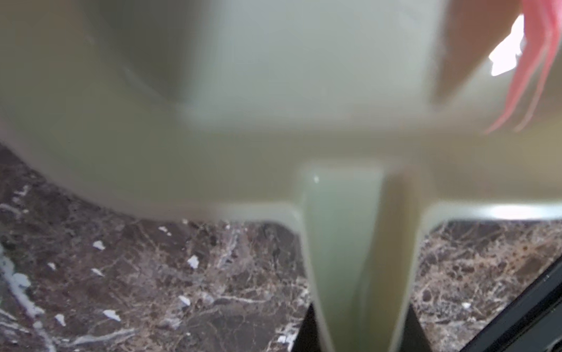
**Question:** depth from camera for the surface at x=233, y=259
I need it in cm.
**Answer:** I'd estimate 15.3 cm.

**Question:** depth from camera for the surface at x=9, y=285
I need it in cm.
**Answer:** I'd estimate 17.9 cm.

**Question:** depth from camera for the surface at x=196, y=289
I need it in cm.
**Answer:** I'd estimate 16.9 cm.

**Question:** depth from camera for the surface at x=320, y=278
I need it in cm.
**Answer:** I'd estimate 7.1 cm.

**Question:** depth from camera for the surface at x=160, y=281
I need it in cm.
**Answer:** I'd estimate 16.8 cm.

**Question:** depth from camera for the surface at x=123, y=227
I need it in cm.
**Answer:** I'd estimate 14.8 cm.

